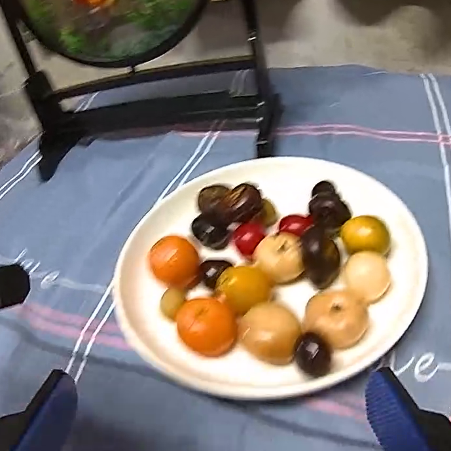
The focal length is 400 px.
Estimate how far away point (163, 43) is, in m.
0.450
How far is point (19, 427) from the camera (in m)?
0.081
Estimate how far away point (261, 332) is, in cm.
27.0
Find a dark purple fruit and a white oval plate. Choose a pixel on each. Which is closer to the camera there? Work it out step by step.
Dark purple fruit: at (311, 350), depth ≈ 25.1 cm
White oval plate: at (285, 181), depth ≈ 39.9 cm
Comparison: 25.1 < 39.9
Closer: dark purple fruit
